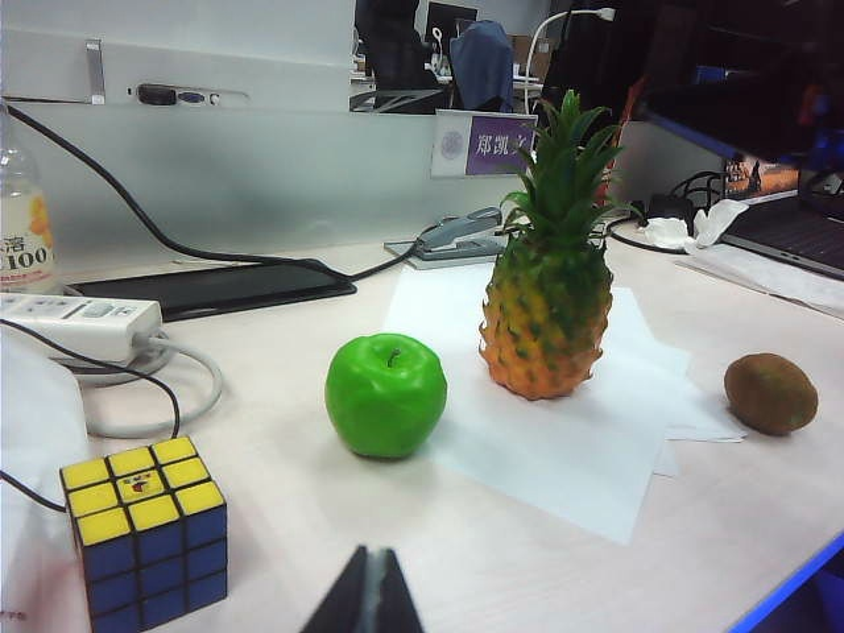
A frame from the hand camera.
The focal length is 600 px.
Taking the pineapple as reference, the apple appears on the left side in the photo.
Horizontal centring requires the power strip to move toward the right.
